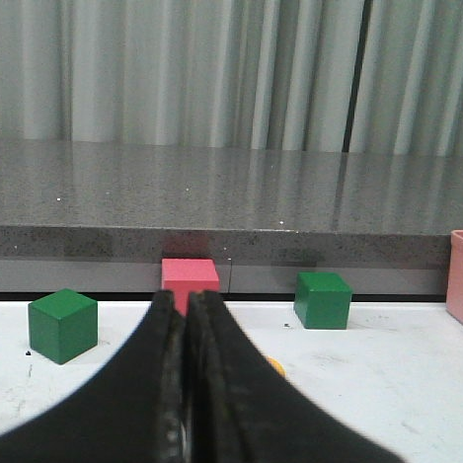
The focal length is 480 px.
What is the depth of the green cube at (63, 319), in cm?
47.3
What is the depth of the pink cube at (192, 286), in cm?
51.4
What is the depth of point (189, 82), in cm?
117.2
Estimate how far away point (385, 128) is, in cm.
123.2
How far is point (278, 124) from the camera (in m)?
1.219
